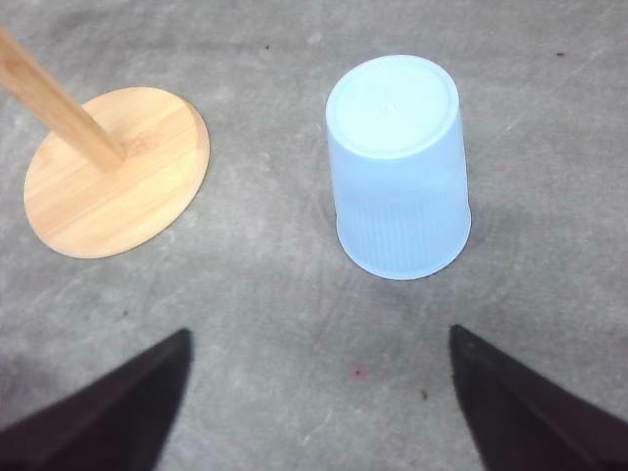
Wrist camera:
the spot at (x=392, y=198) depth estimate (cm): 20.1
dist the spot at (x=214, y=233) to the spot at (x=302, y=166) (cm): 7.8
the spot at (x=214, y=233) camera distance (cm): 31.1
